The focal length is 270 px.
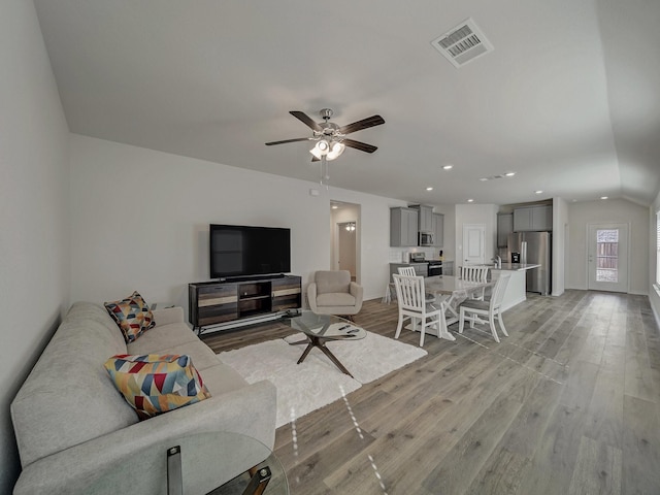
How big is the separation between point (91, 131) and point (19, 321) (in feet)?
9.31

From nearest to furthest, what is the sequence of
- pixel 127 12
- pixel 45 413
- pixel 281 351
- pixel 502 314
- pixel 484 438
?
pixel 45 413, pixel 127 12, pixel 484 438, pixel 281 351, pixel 502 314

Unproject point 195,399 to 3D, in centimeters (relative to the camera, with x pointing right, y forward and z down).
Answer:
(-64, 126, 72)

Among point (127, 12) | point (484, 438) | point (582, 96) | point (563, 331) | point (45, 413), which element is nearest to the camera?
point (45, 413)

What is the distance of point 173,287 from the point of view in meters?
3.84

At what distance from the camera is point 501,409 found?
220 cm

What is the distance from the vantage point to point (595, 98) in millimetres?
2248

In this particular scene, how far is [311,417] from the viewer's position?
211cm

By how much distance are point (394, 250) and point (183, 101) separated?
5945 millimetres

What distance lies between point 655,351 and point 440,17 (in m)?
4.80

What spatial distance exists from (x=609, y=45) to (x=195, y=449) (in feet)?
10.2

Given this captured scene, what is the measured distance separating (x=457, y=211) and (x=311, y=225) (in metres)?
5.17

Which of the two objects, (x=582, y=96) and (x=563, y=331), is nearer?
(x=582, y=96)

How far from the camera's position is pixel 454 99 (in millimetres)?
2326

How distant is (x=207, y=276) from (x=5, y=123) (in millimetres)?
3250

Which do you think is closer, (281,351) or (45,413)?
(45,413)

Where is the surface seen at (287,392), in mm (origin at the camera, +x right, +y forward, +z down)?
(-390, 2424, 1320)

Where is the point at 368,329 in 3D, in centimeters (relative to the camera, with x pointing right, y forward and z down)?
(62, 425, 131)

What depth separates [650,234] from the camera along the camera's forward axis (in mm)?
6320

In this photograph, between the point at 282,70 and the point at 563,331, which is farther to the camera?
the point at 563,331

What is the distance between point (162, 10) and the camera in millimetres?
1500

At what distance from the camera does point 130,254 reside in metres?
3.50

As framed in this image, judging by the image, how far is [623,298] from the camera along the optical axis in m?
6.70
